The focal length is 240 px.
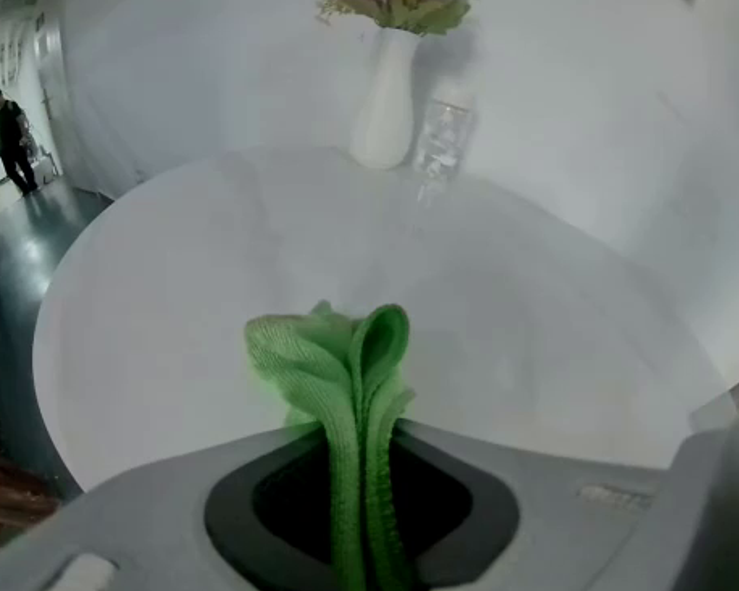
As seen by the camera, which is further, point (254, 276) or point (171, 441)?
point (254, 276)

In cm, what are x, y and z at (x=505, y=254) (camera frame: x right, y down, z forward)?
(15.7, -4.8, 26.1)

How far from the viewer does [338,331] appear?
0.350ft

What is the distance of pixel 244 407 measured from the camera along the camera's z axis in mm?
111

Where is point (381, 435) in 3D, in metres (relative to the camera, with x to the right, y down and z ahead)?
(0.005, 0.055, 0.089)

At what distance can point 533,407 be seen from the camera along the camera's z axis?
141mm

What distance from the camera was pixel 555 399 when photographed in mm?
148

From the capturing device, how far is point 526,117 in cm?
34.4

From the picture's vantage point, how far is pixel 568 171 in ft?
1.203

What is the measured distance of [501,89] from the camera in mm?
333

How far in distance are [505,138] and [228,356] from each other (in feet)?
1.775

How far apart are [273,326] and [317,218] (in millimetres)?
161

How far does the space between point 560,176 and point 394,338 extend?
0.513 m

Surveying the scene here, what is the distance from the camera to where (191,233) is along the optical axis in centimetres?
18.8

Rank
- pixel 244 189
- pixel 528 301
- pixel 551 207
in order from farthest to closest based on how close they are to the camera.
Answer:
pixel 551 207
pixel 244 189
pixel 528 301

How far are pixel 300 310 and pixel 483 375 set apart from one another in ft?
0.422

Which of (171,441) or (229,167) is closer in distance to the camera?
(171,441)

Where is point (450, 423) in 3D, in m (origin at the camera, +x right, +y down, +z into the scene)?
(0.047, 0.073, 0.126)

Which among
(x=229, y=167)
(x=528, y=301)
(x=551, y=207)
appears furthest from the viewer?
(x=551, y=207)

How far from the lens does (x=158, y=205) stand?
0.208m

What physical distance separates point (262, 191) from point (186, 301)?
16.8 cm

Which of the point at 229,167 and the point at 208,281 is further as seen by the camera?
the point at 229,167

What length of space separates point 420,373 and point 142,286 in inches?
8.22
